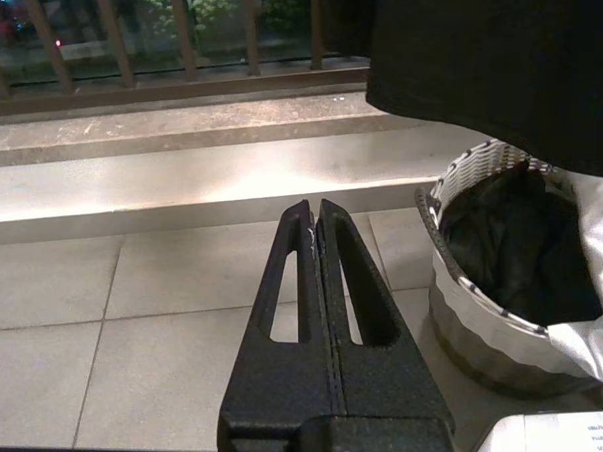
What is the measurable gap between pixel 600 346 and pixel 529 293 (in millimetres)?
106

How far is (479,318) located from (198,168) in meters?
0.614

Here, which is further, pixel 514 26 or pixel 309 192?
pixel 309 192

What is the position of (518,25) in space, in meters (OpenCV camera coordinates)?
(0.152, -0.141, 0.315)

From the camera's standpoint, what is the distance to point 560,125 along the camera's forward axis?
33.0 cm

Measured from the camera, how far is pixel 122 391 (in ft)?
2.420

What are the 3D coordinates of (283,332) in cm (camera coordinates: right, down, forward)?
(-3.3, 19.8, 81.2)

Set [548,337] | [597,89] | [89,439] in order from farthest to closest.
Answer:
1. [89,439]
2. [548,337]
3. [597,89]

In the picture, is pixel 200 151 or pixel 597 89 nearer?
pixel 597 89

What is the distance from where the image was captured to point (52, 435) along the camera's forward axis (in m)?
0.687

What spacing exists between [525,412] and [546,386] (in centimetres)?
8.8

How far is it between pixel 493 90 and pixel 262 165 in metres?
0.615

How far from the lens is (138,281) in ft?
2.930

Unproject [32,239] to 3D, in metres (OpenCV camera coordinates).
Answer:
(-0.621, 0.030, 0.967)

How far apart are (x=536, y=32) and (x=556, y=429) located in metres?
0.392

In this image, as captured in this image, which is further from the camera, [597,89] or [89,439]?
[89,439]

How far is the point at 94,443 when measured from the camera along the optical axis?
682 millimetres

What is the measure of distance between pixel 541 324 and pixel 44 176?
91.2cm

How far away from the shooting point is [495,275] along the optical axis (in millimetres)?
566

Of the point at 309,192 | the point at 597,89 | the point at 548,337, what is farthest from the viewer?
the point at 309,192

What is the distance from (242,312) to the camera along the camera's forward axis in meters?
0.845

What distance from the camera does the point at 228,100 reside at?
2.876 ft

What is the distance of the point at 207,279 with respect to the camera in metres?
0.893
